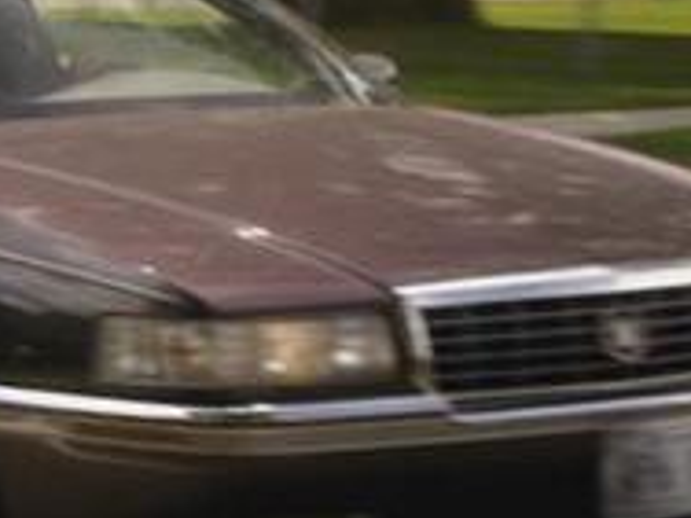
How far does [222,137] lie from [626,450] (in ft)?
3.87

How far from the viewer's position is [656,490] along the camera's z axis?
18.6 ft

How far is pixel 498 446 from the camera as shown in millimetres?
5475

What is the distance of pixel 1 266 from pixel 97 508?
1.52 feet

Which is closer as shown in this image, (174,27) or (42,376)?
(42,376)

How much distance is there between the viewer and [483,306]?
5544 millimetres

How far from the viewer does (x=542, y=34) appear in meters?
23.1

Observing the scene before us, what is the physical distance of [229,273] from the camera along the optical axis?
548 centimetres

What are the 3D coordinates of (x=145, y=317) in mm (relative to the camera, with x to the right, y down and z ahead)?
(-332, 98, 5449)

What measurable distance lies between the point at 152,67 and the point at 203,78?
120 mm

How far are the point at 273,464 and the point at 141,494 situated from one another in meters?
0.24

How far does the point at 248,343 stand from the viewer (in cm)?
541

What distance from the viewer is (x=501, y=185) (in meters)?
6.05

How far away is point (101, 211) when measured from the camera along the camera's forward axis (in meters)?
5.73

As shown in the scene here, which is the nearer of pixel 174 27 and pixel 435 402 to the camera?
pixel 435 402

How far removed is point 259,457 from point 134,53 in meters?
1.71

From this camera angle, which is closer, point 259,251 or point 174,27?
point 259,251

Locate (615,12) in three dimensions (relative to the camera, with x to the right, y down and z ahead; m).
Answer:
(1.89, -1.72, 23.10)

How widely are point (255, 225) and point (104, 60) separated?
123cm

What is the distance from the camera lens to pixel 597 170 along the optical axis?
20.7ft

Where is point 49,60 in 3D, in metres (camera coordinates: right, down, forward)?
(-0.61, -0.41, 6.73)
